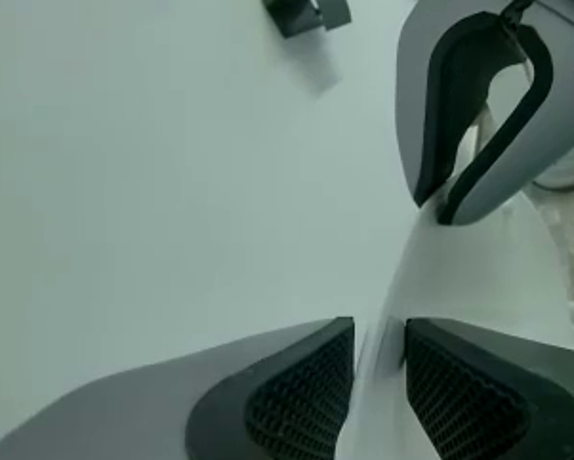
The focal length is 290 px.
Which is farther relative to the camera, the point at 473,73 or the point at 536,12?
the point at 473,73

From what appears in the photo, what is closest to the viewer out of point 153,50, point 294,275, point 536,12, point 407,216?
point 536,12

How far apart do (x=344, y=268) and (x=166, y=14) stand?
1.816 ft

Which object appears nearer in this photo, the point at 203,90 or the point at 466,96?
the point at 466,96

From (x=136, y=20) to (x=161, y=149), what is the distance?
19.9 cm

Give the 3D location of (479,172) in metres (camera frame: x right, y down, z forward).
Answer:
(0.078, -0.022, 0.099)

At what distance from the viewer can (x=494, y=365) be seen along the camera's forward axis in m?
0.058

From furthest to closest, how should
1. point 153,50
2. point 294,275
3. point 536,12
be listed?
point 294,275 > point 153,50 > point 536,12

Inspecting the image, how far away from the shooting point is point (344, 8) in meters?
0.517

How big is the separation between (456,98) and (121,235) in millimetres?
378

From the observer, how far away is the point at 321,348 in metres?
0.086

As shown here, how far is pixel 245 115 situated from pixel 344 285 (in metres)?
0.373

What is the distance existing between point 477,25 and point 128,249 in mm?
400

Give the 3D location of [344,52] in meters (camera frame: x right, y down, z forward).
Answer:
(0.130, -0.465, 0.661)

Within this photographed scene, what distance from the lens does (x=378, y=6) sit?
2.678 feet

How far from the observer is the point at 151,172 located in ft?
1.244

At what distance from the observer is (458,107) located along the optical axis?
0.114 meters

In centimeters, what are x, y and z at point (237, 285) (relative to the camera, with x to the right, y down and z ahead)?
(-7.4, 8.1, 44.5)

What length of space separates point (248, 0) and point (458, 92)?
0.556 metres

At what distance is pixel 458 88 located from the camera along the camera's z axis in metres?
0.109

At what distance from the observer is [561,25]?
0.055 meters

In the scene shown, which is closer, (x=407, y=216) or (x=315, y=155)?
(x=315, y=155)

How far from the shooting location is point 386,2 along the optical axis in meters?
0.865
